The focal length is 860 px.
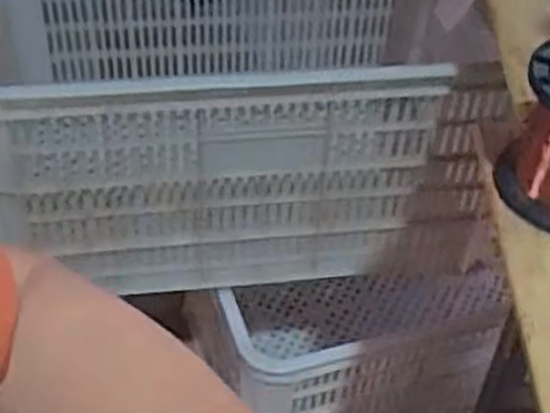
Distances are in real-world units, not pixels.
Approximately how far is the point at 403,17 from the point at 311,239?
0.451 meters

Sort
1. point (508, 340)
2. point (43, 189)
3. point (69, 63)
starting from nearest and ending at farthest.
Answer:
point (43, 189), point (508, 340), point (69, 63)

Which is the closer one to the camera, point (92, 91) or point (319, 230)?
point (92, 91)

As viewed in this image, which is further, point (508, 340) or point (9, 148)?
point (508, 340)

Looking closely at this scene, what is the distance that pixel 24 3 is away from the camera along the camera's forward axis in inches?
43.73

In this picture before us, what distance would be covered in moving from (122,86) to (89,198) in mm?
145

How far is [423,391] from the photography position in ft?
3.714

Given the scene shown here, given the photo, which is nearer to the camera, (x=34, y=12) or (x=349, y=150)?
(x=349, y=150)

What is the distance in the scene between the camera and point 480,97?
870 millimetres

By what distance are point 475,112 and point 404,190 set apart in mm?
122

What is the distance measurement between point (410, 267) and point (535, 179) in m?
0.542

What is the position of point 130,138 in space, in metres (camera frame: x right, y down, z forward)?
(-0.139, -0.065, 0.821)

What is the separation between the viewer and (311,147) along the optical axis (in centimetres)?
87.8

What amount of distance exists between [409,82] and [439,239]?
0.852 ft

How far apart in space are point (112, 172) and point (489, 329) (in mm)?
505

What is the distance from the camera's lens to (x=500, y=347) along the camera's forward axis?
3.557ft

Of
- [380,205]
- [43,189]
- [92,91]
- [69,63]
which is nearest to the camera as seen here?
[92,91]

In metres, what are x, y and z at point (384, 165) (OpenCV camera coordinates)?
(0.117, -0.044, 0.918)

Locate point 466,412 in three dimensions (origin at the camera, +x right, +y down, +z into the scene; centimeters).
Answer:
(27.0, 29.1, 121.4)

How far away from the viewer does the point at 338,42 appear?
1278 mm

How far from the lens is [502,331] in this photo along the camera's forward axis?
1060mm

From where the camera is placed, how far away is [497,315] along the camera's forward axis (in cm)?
104.2

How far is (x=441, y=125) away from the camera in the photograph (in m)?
0.913
